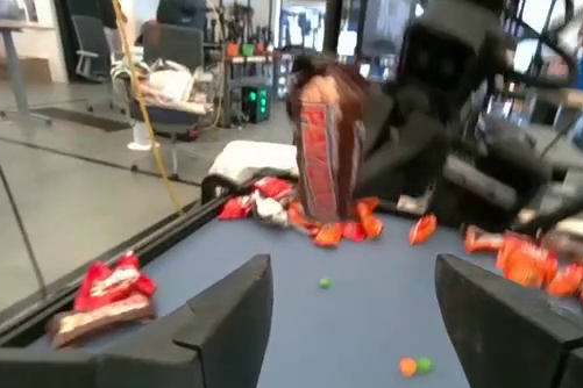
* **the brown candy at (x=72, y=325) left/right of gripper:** left
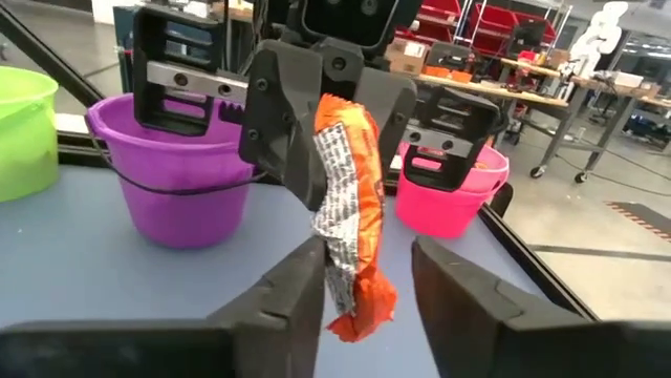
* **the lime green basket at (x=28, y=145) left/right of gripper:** left
